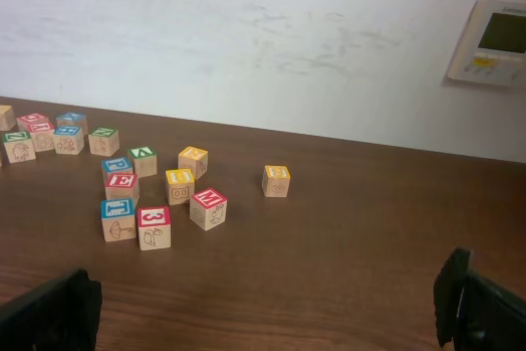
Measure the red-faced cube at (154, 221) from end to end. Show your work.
Physical size: about 4.1 cm
Endpoints: (154, 207), (154, 248)
Size in the image = 248 - 207 = 41 px
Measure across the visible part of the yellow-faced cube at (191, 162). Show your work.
Physical size: about 3.9 cm
Endpoints: (179, 161), (207, 164)
Size in the image = sqrt((207 - 179)^2 + (164 - 161)^2) = 28 px
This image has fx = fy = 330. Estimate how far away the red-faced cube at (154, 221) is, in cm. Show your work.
Distance from the camera = focal length * physical size / size in the image = 330 * 4.1 / 41 = 33.0 cm
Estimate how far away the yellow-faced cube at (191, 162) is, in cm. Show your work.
Distance from the camera = focal length * physical size / size in the image = 330 * 3.9 / 28 = 46.0 cm
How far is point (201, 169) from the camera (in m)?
0.452
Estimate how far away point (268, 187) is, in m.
0.427
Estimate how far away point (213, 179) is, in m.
0.454
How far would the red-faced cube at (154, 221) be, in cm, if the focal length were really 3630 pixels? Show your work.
Distance from the camera = focal length * physical size / size in the image = 3630 * 4.1 / 41 = 363.0 cm
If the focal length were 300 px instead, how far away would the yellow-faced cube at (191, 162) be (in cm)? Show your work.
Distance from the camera = focal length * physical size / size in the image = 300 * 3.9 / 28 = 41.8 cm
